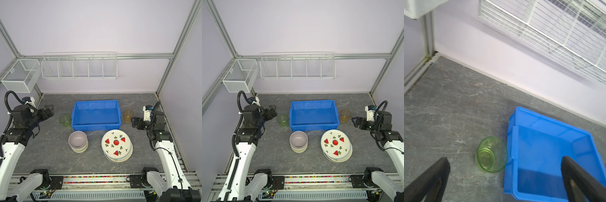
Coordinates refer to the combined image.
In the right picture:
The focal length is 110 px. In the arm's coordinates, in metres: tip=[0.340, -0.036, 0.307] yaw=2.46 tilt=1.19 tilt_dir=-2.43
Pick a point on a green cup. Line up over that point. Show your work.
Green cup: pixel (491, 154)
Going straight down, the gripper lands at: (458, 188)
Error right in the image ≈ 0.087 m
Error up in the image ≈ 0.086 m
Image right, in the arm's axes = (cos(yaw), sin(yaw)) = (cos(2.46), sin(2.46)) = (-0.777, 0.630)
Image up, in the arm's axes = (-sin(yaw), cos(yaw)) = (-0.630, -0.777)
Move = error right × image right + error up × image up = 0.087 × (-0.777, 0.630) + 0.086 × (-0.630, -0.777) = (-0.122, -0.012) m
Goal = tip + move = (0.340, -0.036) + (-0.122, -0.012) = (0.218, -0.048) m
Length of the move = √((-0.122)² + (-0.012)²) = 0.123 m
Already lined up (within 0.02 m)? 0.123 ≥ 0.02, so no
